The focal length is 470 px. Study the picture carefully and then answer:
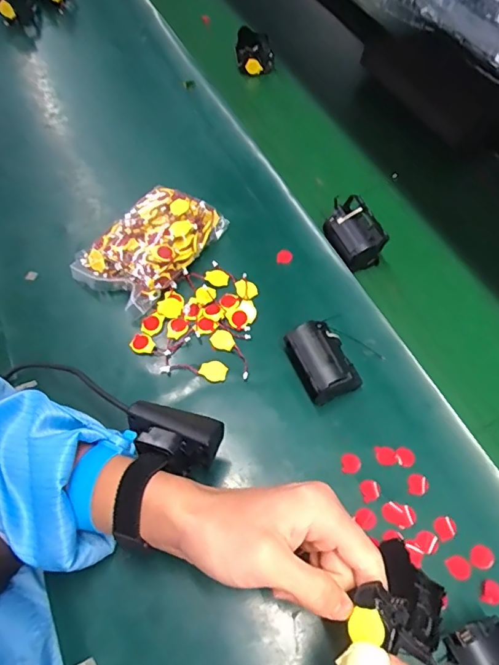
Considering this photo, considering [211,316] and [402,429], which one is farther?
[211,316]

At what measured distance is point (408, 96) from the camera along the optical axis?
2.046 ft

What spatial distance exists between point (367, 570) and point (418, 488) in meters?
0.136

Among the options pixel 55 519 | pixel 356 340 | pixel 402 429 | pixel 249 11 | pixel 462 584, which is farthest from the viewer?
pixel 249 11

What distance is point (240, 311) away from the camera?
0.458 m

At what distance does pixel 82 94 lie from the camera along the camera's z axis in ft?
2.044

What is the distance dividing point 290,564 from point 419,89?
61.8 cm

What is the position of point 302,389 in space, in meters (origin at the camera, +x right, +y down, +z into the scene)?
(0.048, 0.052, 0.426)

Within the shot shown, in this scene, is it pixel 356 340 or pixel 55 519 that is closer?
pixel 55 519

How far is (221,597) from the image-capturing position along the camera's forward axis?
0.345 metres

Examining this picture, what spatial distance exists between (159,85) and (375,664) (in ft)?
2.213

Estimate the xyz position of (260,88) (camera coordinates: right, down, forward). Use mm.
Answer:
(16, -362, 694)

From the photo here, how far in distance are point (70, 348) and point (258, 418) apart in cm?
18.4

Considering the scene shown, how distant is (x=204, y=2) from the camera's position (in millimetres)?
1014

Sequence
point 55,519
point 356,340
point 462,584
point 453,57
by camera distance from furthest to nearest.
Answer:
1. point 453,57
2. point 356,340
3. point 462,584
4. point 55,519

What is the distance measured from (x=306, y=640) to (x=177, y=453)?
161 mm

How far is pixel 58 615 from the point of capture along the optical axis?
1.082 ft

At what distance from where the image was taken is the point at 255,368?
1.412 ft

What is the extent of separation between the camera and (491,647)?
310 millimetres

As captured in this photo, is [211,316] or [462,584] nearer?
[462,584]

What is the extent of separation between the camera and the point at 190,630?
13.21 inches

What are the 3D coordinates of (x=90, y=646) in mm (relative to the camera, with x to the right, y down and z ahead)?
(-111, 218, 325)

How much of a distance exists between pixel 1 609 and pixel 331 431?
0.392m
